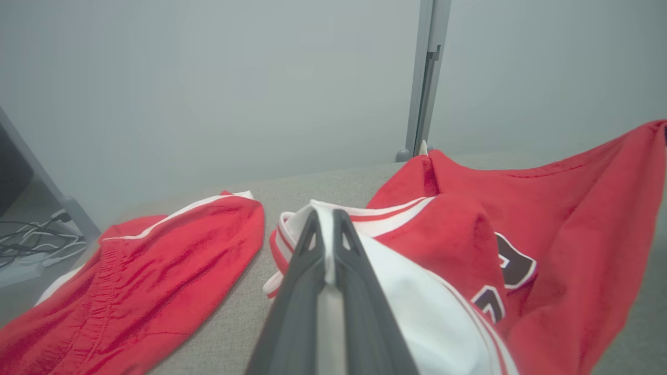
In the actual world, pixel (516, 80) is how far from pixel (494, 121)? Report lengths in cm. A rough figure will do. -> Roughly 12 cm.
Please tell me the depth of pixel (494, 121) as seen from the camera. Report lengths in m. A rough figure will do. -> Roughly 0.75 m.
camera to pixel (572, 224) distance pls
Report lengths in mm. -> Estimated at 184 mm.
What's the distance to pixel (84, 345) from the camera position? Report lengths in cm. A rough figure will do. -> About 18 cm.
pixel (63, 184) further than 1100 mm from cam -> no
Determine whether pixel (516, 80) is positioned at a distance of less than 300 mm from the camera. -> no
